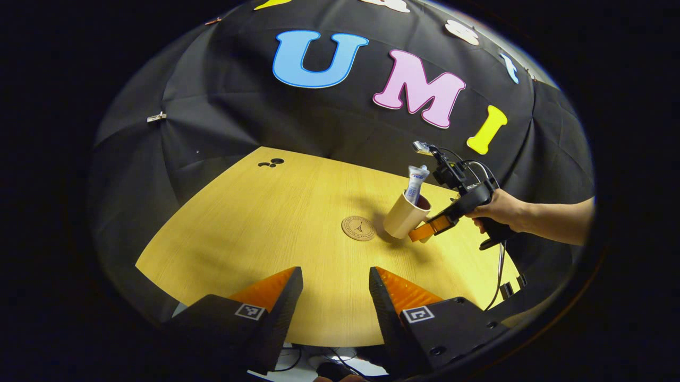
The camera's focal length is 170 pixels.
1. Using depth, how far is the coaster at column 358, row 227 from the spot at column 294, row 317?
27.8 cm
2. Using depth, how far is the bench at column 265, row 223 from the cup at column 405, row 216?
30.2 cm
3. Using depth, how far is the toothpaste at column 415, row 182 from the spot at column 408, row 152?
44.5 cm
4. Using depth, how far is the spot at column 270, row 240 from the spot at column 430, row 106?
75.9 cm
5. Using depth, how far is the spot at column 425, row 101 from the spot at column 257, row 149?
75.5 cm
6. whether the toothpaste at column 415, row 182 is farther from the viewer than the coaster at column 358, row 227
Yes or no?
no
